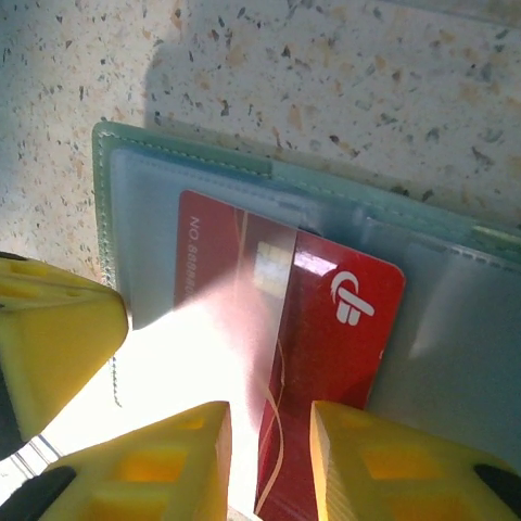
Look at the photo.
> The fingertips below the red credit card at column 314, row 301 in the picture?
yes
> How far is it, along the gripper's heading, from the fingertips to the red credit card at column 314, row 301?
0.8 centimetres
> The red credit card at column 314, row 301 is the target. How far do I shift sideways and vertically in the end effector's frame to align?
right 0.9 centimetres and up 2.6 centimetres
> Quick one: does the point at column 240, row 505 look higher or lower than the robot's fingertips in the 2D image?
lower
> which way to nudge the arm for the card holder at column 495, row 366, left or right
right
